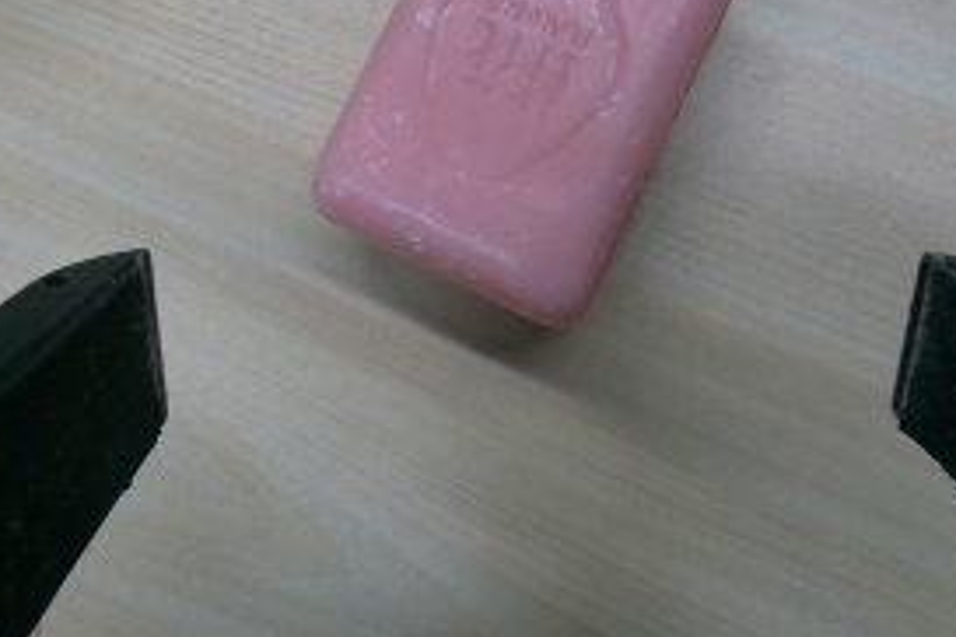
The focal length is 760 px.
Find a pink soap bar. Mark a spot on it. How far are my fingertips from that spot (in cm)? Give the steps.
Where the fingertips would meet: at (521, 271), depth ~ 11.2 cm
Pink soap bar: at (495, 141), depth ~ 12.5 cm
Ahead = object depth - fingertip depth = 12.5 - 11.2 = 1.3 cm
Right of the fingertips ~ -0.3 cm
Down from the fingertips ~ -2.0 cm
Straight-line distance = sqrt(ahead**2 + right**2 + down**2) = sqrt(1.3**2 + (-0.3)**2 + (-2.0)**2) = 2.4 cm
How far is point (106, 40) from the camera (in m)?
0.169
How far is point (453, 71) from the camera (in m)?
0.127
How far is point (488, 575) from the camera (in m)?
0.143
